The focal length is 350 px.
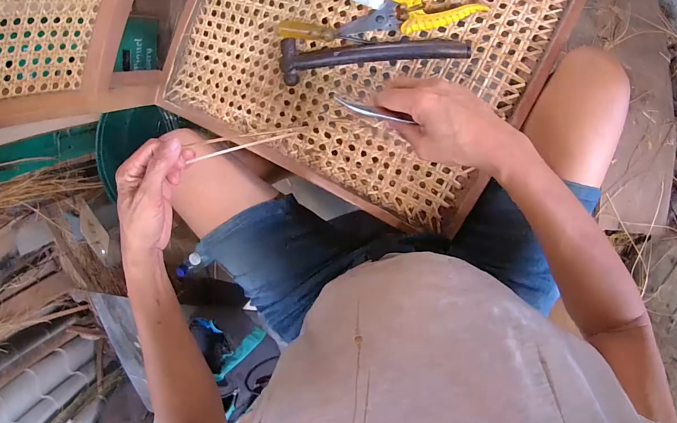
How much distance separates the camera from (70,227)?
1606 millimetres

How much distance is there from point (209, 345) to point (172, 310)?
1.652 feet

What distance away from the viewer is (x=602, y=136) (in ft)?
0.95

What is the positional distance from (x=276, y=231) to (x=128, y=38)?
912 mm

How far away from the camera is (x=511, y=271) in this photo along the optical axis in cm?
38.8

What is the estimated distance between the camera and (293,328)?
1.556ft

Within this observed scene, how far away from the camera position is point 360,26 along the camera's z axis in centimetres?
37.1

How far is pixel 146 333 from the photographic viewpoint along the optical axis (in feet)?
0.99

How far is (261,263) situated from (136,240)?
0.641 ft

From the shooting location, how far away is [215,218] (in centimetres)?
47.6

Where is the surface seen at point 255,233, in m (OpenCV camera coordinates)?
(-0.109, 0.028, 0.452)

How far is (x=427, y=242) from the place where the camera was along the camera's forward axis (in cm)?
40.1

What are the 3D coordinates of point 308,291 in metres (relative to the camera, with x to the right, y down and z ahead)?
(-0.042, 0.109, 0.470)

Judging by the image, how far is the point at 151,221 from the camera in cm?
29.0

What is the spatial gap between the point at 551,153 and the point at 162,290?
443 mm

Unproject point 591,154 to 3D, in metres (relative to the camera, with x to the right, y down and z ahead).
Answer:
(0.270, -0.070, 0.301)
